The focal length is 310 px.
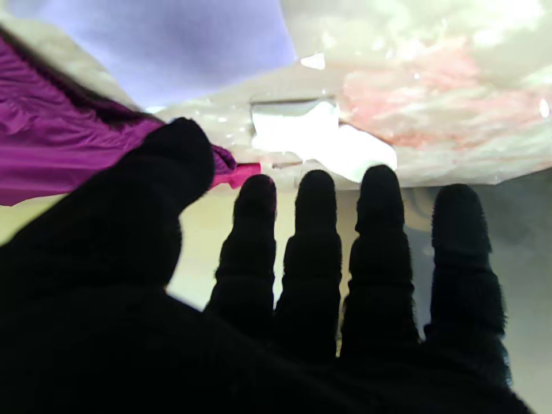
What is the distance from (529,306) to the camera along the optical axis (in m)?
0.57

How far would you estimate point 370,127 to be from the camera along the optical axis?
0.26m

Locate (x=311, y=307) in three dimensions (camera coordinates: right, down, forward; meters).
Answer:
(0.012, 0.032, 0.100)

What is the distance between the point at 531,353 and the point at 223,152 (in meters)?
0.67

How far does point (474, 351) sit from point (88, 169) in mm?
327

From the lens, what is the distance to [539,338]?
0.56m

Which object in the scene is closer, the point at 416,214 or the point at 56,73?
the point at 56,73

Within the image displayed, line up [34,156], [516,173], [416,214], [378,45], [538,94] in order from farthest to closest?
1. [416,214]
2. [516,173]
3. [34,156]
4. [538,94]
5. [378,45]

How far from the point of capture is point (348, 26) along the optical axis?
136mm

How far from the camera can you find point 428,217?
0.60 meters

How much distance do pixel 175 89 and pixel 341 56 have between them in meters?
0.09

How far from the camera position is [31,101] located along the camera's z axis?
161mm

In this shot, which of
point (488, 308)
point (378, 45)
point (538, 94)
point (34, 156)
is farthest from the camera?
point (34, 156)

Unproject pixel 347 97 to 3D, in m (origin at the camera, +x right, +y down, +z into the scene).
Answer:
(0.048, -0.072, 0.204)

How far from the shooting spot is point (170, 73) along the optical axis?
6.47 inches

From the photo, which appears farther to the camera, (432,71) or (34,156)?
(34,156)

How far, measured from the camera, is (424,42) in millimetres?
149

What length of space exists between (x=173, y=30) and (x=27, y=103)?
0.302 ft

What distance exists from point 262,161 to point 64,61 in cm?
20.8

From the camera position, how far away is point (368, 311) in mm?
97

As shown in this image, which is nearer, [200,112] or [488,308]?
[488,308]

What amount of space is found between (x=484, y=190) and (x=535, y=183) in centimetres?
9.7

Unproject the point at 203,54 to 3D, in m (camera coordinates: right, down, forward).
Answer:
(-0.034, -0.073, 0.151)
